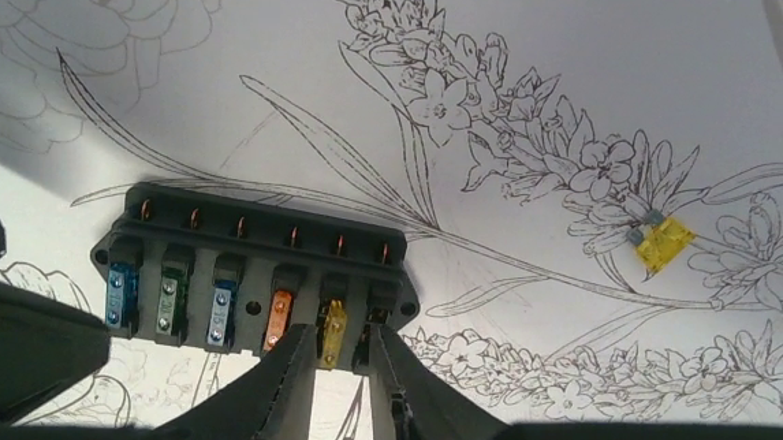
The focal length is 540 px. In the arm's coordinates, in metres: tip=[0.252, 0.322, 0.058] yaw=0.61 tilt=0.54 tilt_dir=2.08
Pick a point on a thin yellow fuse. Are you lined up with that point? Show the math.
Thin yellow fuse: at (335, 323)
Spot straight below the gripper: (328, 309)
Error right in the image: about 0.002 m
Error up in the image: about -0.004 m
Image right, in the arm's axes = (cos(yaw), sin(yaw)) = (cos(0.61), sin(0.61)) = (0.820, 0.573)
Image up, in the arm's axes = (-sin(yaw), cos(yaw)) = (-0.573, 0.820)
Move = error right * image right + error up * image up = 0.002 * (0.820, 0.573) + (-0.004) * (-0.573, 0.820) = (0.004, -0.002) m
Target = tip + move = (0.252, 0.322) + (0.004, -0.002) = (0.256, 0.320) m
Length of the move = sqrt(0.004^2 + (-0.002)^2) = 0.004 m
Lined up (within 0.02 m)? 0.004 < 0.02, so yes
